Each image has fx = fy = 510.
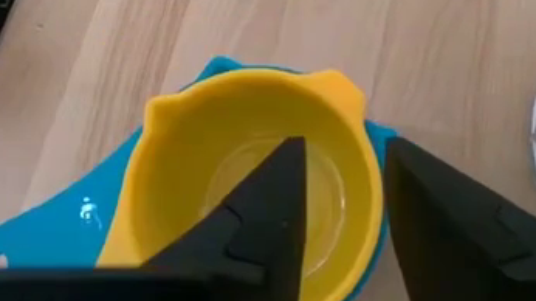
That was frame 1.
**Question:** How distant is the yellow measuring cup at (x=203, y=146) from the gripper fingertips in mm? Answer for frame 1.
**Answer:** 62 millimetres

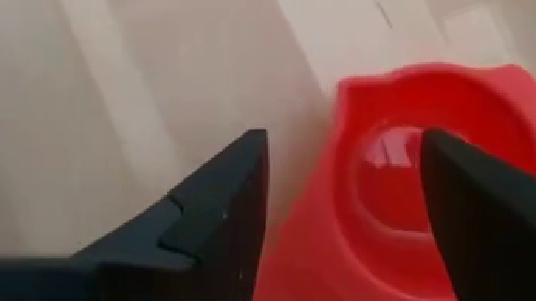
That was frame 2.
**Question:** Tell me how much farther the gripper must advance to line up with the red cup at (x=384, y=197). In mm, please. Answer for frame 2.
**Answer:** 24 millimetres

